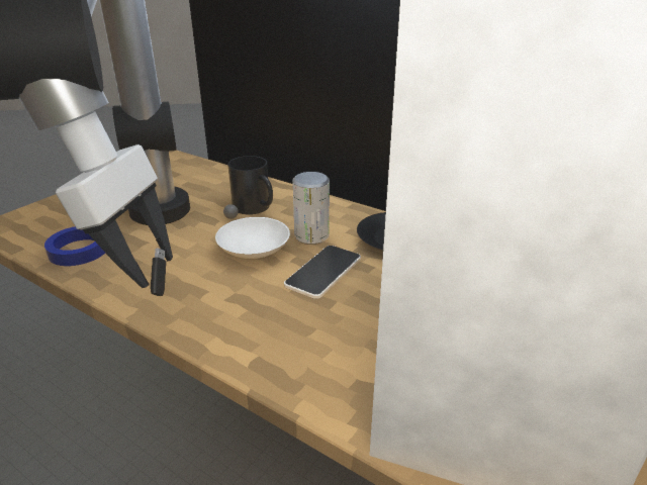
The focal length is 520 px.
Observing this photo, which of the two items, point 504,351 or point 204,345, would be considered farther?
point 204,345

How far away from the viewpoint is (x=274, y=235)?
3.209 ft

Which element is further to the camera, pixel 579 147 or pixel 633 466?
pixel 633 466

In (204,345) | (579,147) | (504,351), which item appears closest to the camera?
(579,147)

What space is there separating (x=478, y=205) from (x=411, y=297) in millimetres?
106

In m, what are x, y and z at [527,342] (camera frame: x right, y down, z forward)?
(0.170, 0.083, 0.435)

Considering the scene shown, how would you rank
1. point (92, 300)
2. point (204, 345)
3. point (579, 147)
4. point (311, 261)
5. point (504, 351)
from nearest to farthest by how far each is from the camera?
point (579, 147) < point (504, 351) < point (204, 345) < point (92, 300) < point (311, 261)

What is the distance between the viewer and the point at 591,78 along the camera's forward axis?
1.068ft

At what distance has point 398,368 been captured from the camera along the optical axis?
0.500 meters

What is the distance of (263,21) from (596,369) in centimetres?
106.9

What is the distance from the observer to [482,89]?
35.1 centimetres

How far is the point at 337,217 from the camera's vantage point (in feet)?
3.482

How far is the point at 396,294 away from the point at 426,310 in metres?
0.029

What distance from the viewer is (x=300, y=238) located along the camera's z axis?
0.966 m

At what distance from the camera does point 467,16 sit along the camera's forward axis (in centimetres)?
33.3

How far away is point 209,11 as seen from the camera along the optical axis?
1294 mm

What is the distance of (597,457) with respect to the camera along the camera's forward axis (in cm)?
46.8

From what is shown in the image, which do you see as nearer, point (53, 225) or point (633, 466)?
point (633, 466)

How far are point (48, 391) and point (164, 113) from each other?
0.957m

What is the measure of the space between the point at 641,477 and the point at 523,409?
0.204 meters

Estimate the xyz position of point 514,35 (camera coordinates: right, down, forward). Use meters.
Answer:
(0.121, -0.131, 0.329)

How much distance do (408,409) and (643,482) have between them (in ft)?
0.879

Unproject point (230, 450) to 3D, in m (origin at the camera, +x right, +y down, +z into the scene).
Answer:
(-0.230, 0.517, 1.295)
